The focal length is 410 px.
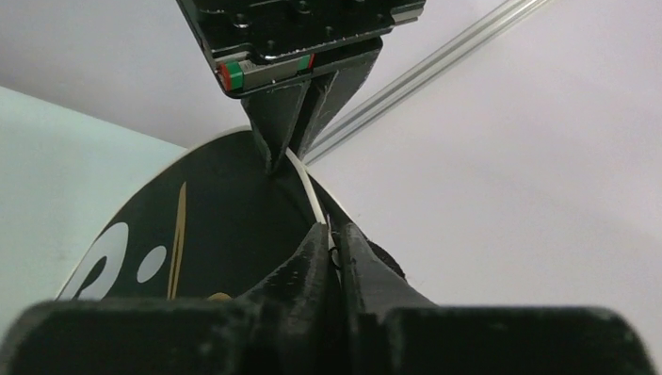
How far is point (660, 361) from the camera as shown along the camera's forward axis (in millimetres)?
524

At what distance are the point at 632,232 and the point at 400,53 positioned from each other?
432mm

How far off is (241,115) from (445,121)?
34.6 cm

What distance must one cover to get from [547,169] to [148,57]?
0.581 m

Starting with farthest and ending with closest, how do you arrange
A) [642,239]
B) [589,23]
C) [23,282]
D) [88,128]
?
[589,23], [642,239], [88,128], [23,282]

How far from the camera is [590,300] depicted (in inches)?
22.39

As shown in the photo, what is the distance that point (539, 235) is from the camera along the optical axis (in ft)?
2.002

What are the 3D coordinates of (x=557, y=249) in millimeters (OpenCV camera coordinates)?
(336, 92, 597)

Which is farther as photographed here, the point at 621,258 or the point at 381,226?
the point at 381,226

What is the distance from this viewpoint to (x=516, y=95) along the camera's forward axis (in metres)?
0.658

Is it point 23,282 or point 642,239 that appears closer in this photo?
point 23,282

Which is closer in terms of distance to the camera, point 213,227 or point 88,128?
point 213,227

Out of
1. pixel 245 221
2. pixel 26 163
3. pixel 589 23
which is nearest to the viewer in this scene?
pixel 245 221

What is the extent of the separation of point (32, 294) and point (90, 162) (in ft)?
0.495

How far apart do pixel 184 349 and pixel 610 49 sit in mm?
759

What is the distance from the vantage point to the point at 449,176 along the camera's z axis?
26.91 inches

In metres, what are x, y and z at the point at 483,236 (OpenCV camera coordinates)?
(0.243, 0.079, 0.644)

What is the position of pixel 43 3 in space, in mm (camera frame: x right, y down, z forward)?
(-266, -170, 371)

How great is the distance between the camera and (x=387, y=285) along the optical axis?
8.7 cm

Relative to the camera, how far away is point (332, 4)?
128 millimetres

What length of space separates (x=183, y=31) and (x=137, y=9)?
5.5 cm

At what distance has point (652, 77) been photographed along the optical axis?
0.578 meters

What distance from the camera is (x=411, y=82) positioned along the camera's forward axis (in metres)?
0.718
